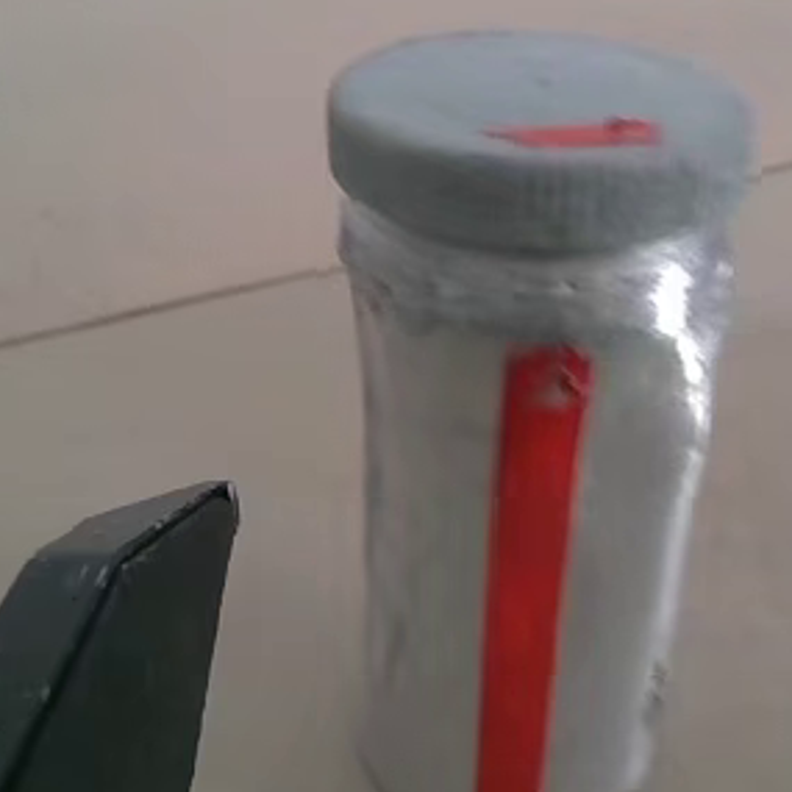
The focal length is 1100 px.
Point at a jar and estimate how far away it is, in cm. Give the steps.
Position in the image: (540, 482)
Endpoints: (365, 439), (707, 439)
Span in the image = 707 - 365 = 342 px
Real span ≈ 4.8 cm
Distance from the camera = focal length · real span / span in the image = 1100 · 4.8 / 342 = 15.4 cm
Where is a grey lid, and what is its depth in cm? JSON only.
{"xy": [540, 129], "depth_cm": 12.7}
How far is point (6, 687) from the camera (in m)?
0.07
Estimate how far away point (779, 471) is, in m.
0.26
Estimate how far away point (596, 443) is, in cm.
14.4
